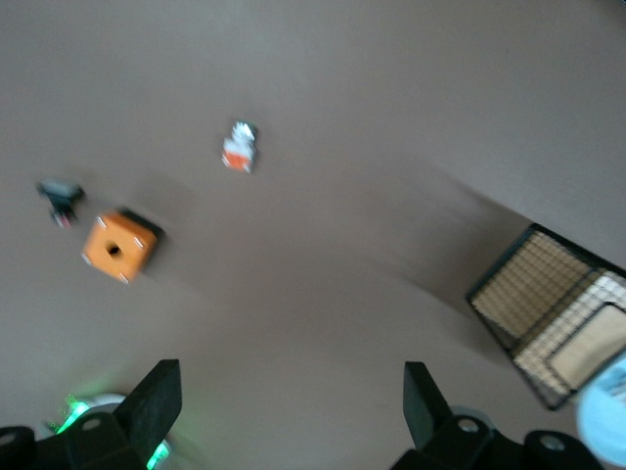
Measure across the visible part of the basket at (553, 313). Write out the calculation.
Actual size ≈ 15.7 cm
Edges: (506, 351), (607, 262)
Size in the image = √((607 − 506)² + (351 − 262)²) = 135 px
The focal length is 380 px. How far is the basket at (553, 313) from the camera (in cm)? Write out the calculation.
Distance = focal length × actual size ÷ size in the image = 380 × 15.7 ÷ 135 = 44.2 cm
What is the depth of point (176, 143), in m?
0.56
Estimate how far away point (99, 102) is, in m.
0.54
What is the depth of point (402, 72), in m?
0.51
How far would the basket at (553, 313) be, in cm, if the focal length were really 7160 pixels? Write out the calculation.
Distance = focal length × actual size ÷ size in the image = 7160 × 15.7 ÷ 135 = 832.7 cm
